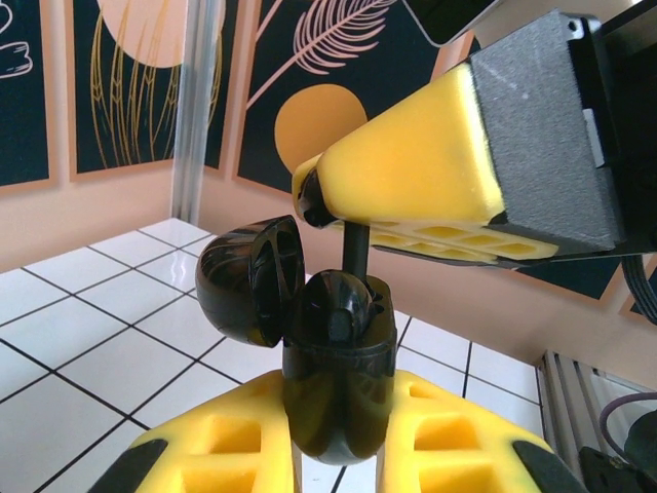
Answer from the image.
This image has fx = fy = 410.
- Depth estimate for the surface at (106, 297), please. Roughly is fine.
- 534 millimeters
- Does the surface at (133, 363) lie farther from the camera than the surface at (21, 196)? Yes or no?
- No
- What's the range from the camera to the surface at (191, 133)? Roughly is fine.
- 773 millimeters
- For this image, determine the depth of the surface at (83, 23). Roughly is fine.
- 533 millimeters
